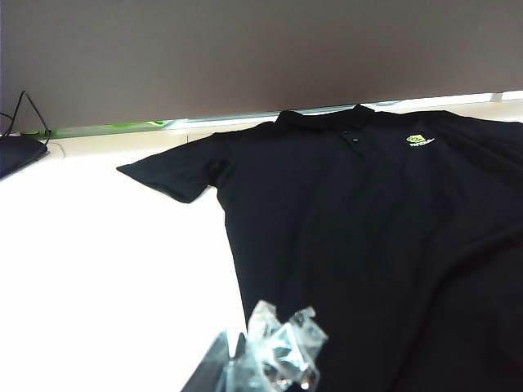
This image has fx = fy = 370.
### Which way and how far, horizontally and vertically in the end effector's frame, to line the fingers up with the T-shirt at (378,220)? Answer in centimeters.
Move the gripper 12.9 centimeters to the right and 14.3 centimeters down.

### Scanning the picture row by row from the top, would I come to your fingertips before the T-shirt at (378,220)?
No.

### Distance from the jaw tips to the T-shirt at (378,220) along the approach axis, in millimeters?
The T-shirt at (378,220) is 284 millimeters ahead.

